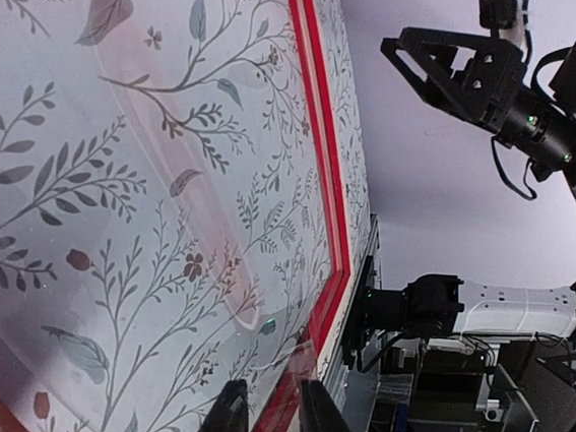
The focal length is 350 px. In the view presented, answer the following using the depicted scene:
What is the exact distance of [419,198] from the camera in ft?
2.028

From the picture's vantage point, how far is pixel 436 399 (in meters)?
3.130

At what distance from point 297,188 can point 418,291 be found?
289 millimetres

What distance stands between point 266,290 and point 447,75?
19.4 centimetres

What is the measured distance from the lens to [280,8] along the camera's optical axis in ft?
0.795

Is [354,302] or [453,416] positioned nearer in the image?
[354,302]

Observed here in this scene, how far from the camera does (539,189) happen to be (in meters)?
0.519

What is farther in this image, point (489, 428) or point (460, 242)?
point (489, 428)

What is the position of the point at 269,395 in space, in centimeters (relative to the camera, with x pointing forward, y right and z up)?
(22.7, -1.2, -13.0)

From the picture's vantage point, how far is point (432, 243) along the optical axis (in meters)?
0.652

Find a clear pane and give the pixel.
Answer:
(154, 234)

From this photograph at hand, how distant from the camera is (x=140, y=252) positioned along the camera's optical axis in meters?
0.123

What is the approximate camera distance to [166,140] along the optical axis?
0.135 metres

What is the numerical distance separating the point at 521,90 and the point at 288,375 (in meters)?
0.309

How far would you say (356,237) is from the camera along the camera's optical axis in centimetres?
49.1

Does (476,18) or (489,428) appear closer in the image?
(476,18)

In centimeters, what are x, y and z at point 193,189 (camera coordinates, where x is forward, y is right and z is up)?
(15.3, -4.3, 1.2)

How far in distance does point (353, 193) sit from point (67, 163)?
410 mm
